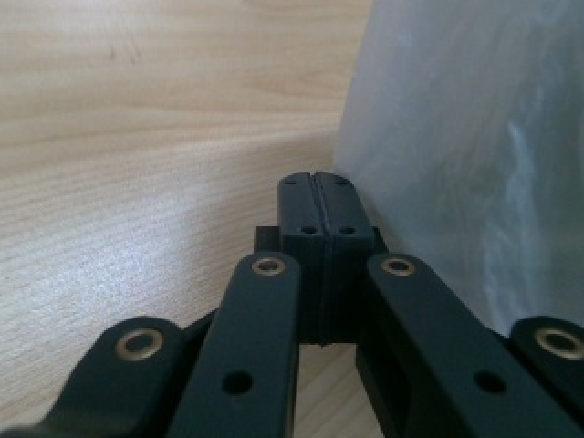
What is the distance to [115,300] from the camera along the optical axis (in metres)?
0.134

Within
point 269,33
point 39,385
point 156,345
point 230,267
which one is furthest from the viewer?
point 269,33

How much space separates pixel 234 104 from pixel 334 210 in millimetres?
107

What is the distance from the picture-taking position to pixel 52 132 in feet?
0.483

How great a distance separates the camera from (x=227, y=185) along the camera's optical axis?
0.169 metres

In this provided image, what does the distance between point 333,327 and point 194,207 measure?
0.086m

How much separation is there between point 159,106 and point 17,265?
8.4 cm

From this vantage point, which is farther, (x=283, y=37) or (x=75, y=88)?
(x=283, y=37)

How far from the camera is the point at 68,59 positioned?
16.2 cm

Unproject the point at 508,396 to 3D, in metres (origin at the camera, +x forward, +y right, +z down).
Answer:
(0.049, 0.027, 0.022)

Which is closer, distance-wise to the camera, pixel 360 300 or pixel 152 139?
pixel 360 300

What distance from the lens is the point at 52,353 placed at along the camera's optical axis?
0.121m

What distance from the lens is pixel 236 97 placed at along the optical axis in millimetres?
189

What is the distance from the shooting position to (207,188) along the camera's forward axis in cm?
16.4

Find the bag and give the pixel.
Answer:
[522,146]

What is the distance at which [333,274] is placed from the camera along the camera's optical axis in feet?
0.300

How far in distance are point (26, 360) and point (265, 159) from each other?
11.7cm

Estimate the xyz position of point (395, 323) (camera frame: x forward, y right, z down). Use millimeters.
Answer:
(66, 17, 17)
